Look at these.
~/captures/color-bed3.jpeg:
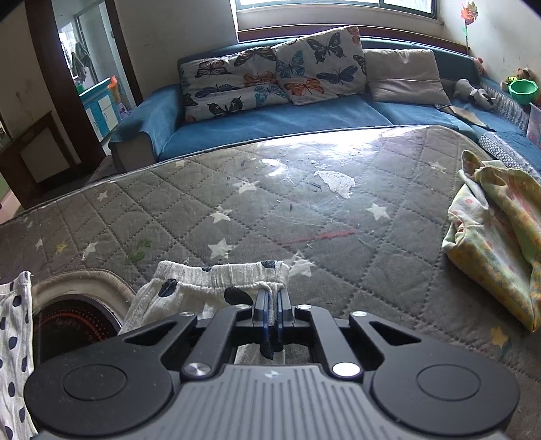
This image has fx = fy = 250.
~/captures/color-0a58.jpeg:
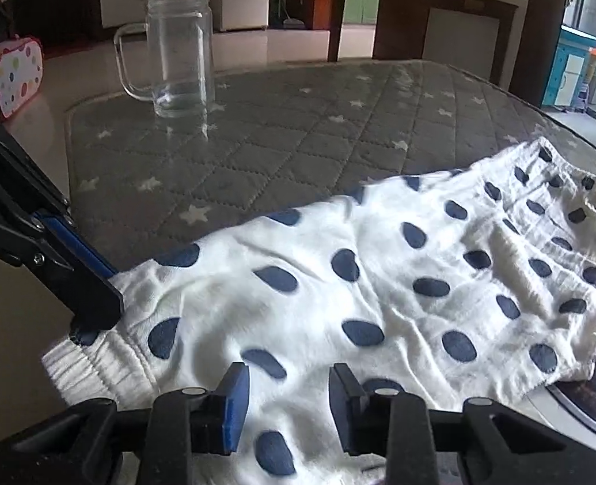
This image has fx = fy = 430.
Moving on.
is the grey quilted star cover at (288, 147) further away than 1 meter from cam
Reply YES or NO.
NO
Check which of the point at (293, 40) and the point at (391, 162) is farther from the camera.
The point at (293, 40)
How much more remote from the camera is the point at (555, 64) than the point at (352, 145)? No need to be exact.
2.02 meters
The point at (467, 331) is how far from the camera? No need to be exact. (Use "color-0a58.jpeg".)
0.23 meters
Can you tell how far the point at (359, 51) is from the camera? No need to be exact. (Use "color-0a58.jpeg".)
3.44 meters
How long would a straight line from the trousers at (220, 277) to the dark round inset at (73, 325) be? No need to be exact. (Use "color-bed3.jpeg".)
0.17 meters
